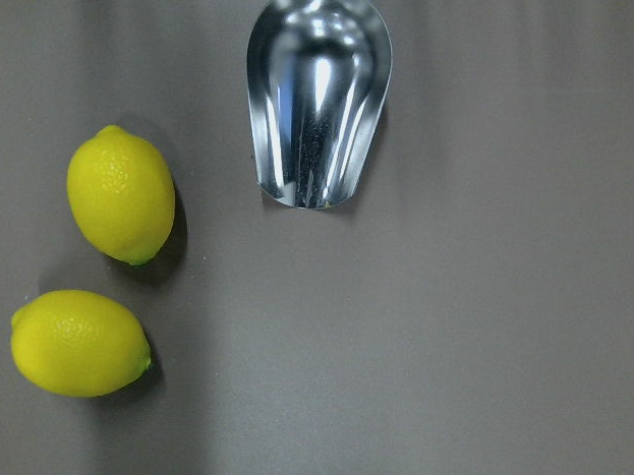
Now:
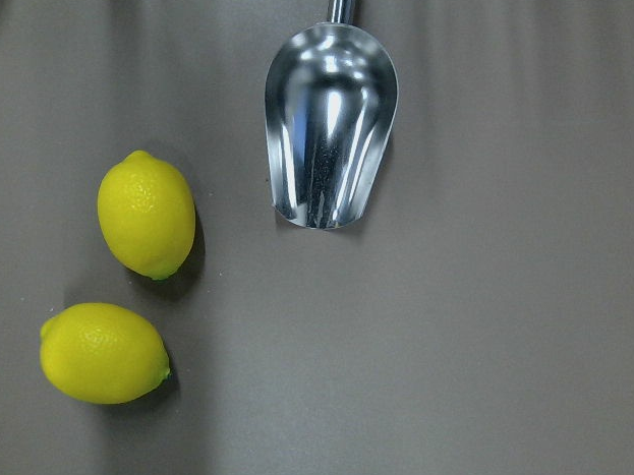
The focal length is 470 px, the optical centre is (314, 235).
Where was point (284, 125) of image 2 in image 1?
[268, 97]
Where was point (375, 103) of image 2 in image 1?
[367, 71]
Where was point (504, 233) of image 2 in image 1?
[507, 211]
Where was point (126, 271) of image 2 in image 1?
[102, 255]
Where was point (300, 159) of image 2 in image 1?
[287, 133]
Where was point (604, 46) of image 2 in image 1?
[617, 7]
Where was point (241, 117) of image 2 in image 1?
[223, 89]
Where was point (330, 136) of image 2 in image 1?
[319, 109]
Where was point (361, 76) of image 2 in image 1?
[352, 42]
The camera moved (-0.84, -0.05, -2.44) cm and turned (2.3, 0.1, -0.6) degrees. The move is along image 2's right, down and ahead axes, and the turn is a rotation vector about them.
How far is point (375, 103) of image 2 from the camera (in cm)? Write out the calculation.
In image 1: (367, 71)
Lens distortion: small
Corrected for the turn = (367, 71) rotated by (-2.3, -0.1, 0.6) degrees = (367, 92)
Disparity in y = 92 - 103 = -11 px
Pixels from centre = 92 - 235 = -143 px
Depth = (focal length * move down - pixels from centre * move ahead) / disparity = (470 * (-0.05) - (-143) * (-2.44)) / (-11) = (-23.5 - 348.92) / (-11) = -372.42 / (-11) = 33.9 cm
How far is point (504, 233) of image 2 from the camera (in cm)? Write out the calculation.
In image 1: (507, 211)
Lens distortion: small
Corrected for the turn = (507, 211) rotated by (-2.3, -0.1, 0.6) degrees = (506, 232)
Disparity in x = 506 - 504 = 2 px, too small to triangulate
Estimated depth ≈ 38.7 cm
